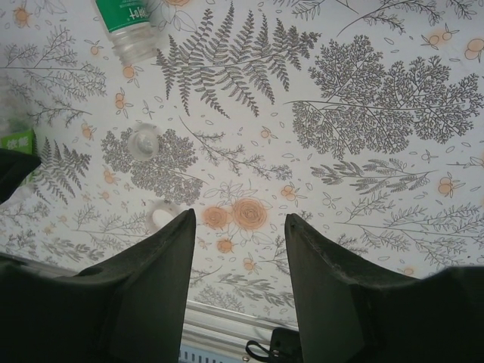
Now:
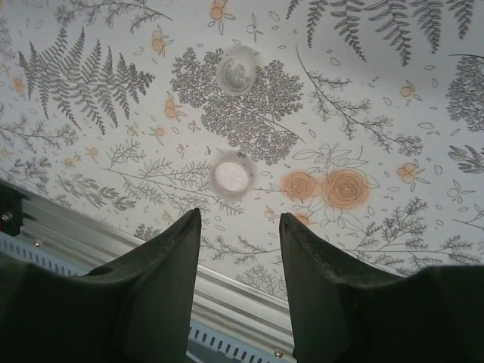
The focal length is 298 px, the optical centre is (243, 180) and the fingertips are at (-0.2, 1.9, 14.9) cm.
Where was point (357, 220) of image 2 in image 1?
[266, 236]
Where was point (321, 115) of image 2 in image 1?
[212, 162]
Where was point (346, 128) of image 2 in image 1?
[233, 168]
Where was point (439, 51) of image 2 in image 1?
[276, 102]
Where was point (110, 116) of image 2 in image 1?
[68, 189]
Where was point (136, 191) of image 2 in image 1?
[102, 243]
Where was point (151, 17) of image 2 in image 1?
[77, 114]
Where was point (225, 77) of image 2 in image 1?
[138, 147]
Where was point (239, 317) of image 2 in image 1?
[207, 332]
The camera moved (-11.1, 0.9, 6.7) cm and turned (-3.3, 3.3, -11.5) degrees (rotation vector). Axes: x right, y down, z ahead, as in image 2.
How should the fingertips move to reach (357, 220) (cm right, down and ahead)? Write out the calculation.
Same point in image 1: (266, 236)
Lens distortion: small
With the camera's turn undone = (266, 236) rotated by (3.3, -3.3, 11.5) degrees = (239, 220)
Shift in x = 239 - 357 = -118 px
Pixels from centre = 239 - 243 = -4 px
Depth = (focal length * move right - pixels from centre * move ahead) / shift = (298 * (-11.1) - (-4) * 6.7) / (-118) = (-3307.8 - (-26.8)) / (-118) = -3281 / (-118) = 27.8 cm
Right of the camera = (x - centre x) * depth / focal length = (357 - 243) * 27.8 / 298 = 10.6 cm
Down from the camera = (y - centre y) * depth / focal length = (220 - 180) * 27.8 / 298 = 3.7 cm
From the fingertips = (right, down, depth) - fingertips = (10.6, 3.7, 27.8) - (-0.2, 1.9, 14.9) = (10.8, 1.8, 12.9) cm
Between the fingers? no
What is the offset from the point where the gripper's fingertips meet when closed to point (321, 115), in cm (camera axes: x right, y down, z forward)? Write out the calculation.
Same point in image 1: (212, 162)
Lens distortion: small
With the camera's turn undone = (212, 162) rotated by (3.3, -3.3, 11.5) degrees = (200, 137)
Shift in x = 200 - 321 = -121 px
Pixels from centre = 200 - 243 = -43 px
Depth = (focal length * move right - pixels from centre * move ahead) / shift = (298 * (-11.1) - (-43) * 6.7) / (-121) = (-3307.8 - (-288.1)) / (-121) = -3019.7 / (-121) = 25.0 cm
Right of the camera = (x - centre x) * depth / focal length = (321 - 243) * 25.0 / 298 = 6.5 cm
Down from the camera = (y - centre y) * depth / focal length = (115 - 180) * 25.0 / 298 = -5.5 cm
From the fingertips = (right, down, depth) - fingertips = (6.5, -5.5, 25.0) - (-0.2, 1.9, 14.9) = (6.7, -7.4, 10.1) cm
Between the fingers? no
